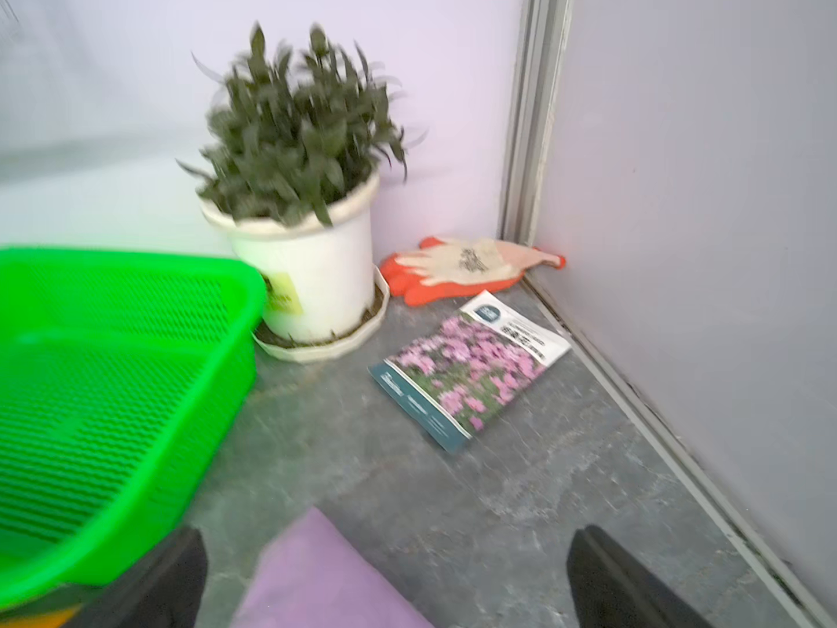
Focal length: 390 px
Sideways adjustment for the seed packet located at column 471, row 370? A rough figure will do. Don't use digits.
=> Right: eight centimetres.
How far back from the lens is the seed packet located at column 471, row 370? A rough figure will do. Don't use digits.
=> Thirty-six centimetres.
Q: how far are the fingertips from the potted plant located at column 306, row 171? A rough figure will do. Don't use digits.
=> Twenty-seven centimetres.
